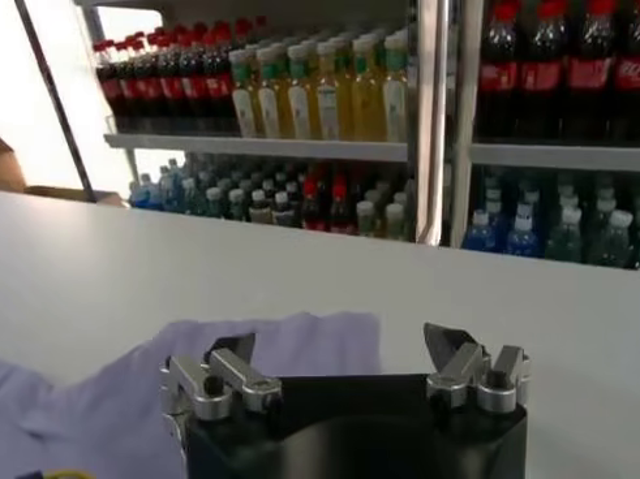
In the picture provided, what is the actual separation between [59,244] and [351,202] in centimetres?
66.1

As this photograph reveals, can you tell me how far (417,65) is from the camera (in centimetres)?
70.5

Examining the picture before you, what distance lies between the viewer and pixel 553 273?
0.318 m

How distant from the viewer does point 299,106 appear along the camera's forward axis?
0.946 m

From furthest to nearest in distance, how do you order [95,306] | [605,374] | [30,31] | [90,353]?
[30,31] > [95,306] > [90,353] > [605,374]

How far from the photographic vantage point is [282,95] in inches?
37.82

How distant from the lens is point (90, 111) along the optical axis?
2.143 metres

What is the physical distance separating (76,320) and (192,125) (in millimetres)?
867

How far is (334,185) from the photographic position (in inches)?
40.59

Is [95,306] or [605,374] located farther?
[95,306]

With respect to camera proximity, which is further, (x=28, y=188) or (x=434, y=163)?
(x=28, y=188)

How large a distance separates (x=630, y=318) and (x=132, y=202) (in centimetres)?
127.3

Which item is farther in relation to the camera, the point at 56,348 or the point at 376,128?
the point at 376,128

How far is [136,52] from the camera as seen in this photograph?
43.63 inches

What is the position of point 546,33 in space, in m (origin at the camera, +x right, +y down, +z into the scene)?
(0.377, -0.343, 0.708)

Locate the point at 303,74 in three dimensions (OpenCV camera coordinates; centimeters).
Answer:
(-3.5, -35.0, 92.3)

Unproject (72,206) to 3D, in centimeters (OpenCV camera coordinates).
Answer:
(-31.3, -4.2, 55.1)

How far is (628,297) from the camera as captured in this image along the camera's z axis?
0.939 ft

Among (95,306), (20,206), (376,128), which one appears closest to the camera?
(95,306)

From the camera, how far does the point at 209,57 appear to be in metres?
0.997

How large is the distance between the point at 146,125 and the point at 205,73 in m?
0.258

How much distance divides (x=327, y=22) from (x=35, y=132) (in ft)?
6.593

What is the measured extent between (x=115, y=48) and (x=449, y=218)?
3.117ft
